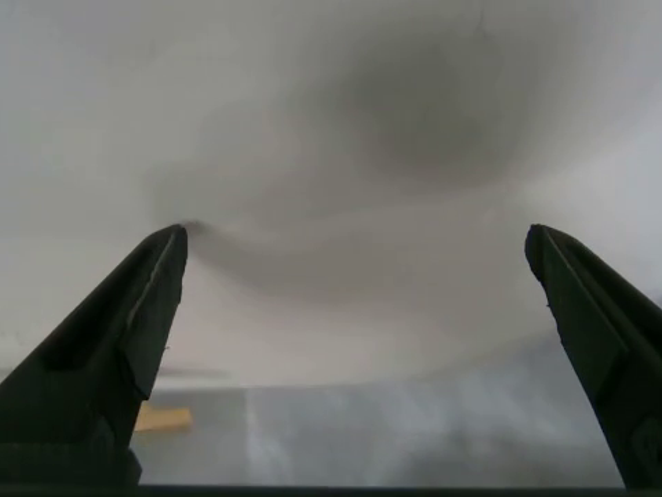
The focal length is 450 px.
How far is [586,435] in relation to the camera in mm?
605

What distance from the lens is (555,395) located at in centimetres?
63.6

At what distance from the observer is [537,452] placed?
633 mm

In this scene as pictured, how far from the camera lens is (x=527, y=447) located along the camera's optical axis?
641mm

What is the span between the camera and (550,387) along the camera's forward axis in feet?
2.106

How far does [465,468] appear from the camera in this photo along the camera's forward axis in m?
0.685

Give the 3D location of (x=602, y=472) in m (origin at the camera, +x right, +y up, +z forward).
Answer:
(0.350, -0.290, 0.586)

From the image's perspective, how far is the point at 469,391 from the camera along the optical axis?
0.700m

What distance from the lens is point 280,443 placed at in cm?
89.3

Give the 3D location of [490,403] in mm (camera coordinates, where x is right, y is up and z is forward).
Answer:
(240, -234, 684)

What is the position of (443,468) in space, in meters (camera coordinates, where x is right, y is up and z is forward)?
(0.174, -0.342, 0.704)

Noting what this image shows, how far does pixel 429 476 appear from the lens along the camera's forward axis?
713mm
